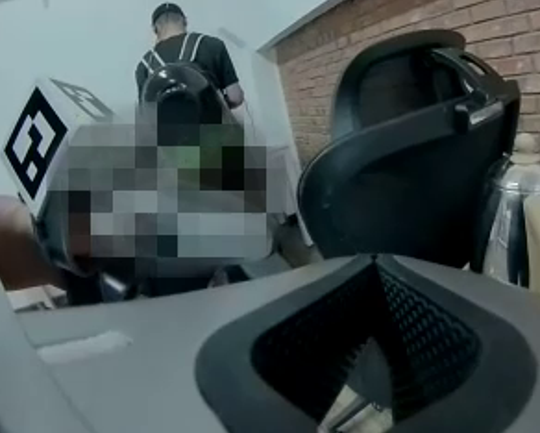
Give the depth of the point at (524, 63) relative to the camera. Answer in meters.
0.459 m.
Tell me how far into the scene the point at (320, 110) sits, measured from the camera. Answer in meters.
1.643 m.
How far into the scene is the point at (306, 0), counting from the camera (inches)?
43.0 in.
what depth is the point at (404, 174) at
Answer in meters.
0.348 m.
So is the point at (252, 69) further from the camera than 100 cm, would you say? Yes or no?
Yes.
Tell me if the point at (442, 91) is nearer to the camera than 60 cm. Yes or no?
Yes.
